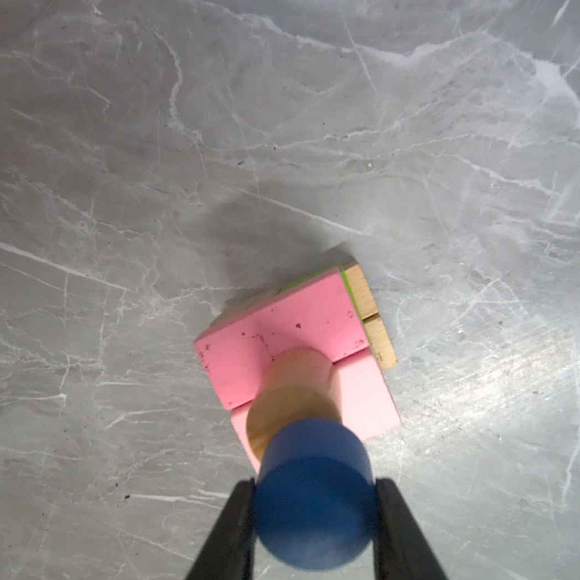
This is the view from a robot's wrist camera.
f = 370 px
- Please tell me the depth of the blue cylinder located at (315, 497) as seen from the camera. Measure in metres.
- 0.086 metres
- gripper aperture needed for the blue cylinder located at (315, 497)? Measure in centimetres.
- 2.8 centimetres
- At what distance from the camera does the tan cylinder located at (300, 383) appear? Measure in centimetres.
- 11.0 centimetres
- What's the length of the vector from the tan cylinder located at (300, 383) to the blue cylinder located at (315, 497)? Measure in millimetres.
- 31 millimetres
